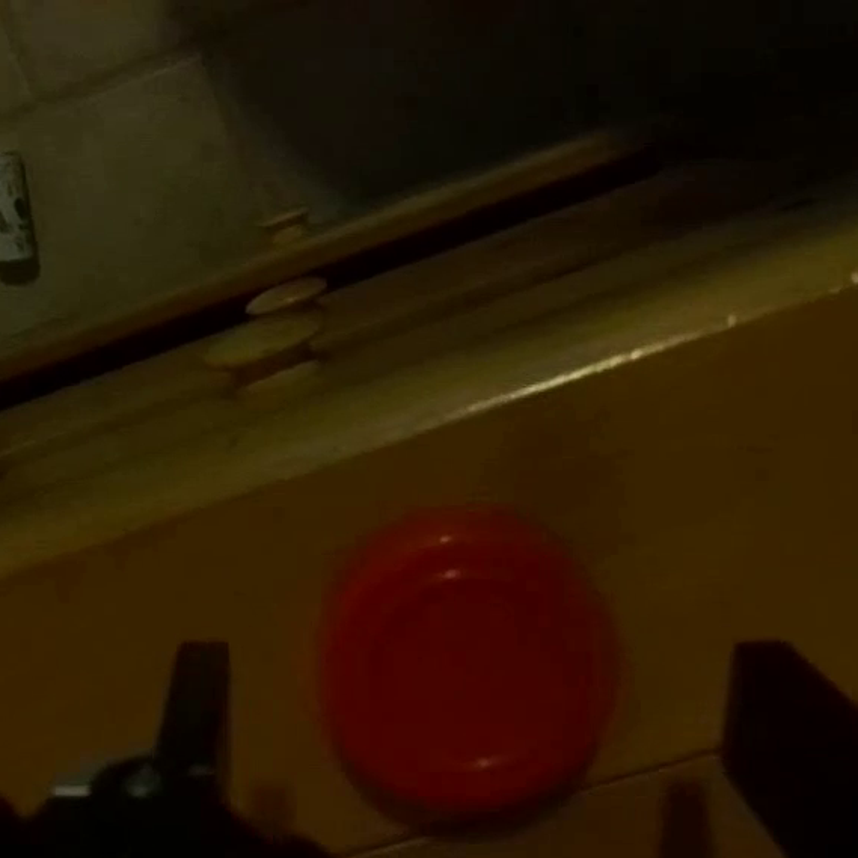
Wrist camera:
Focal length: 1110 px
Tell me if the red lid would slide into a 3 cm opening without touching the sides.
no
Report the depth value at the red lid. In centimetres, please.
20.3
